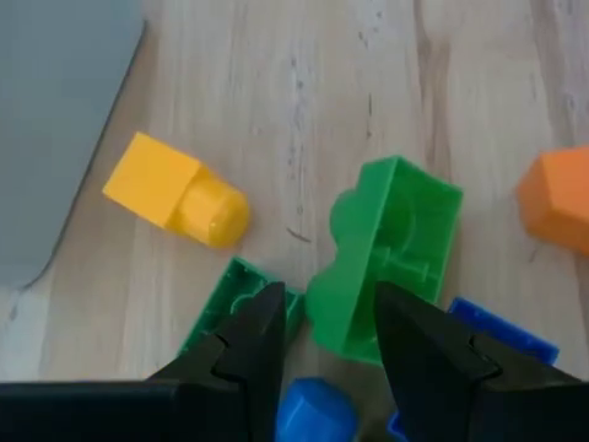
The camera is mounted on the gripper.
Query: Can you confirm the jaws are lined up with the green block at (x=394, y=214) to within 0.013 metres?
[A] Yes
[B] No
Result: B
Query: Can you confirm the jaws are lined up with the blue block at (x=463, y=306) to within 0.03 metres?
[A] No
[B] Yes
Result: A
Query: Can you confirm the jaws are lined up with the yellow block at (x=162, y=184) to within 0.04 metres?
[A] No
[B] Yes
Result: A
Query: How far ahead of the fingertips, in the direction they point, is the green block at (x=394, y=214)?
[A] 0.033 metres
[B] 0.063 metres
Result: A
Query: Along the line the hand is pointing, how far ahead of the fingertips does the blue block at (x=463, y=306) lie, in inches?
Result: 0.7 inches.
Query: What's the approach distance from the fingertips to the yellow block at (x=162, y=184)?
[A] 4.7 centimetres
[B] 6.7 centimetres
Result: B
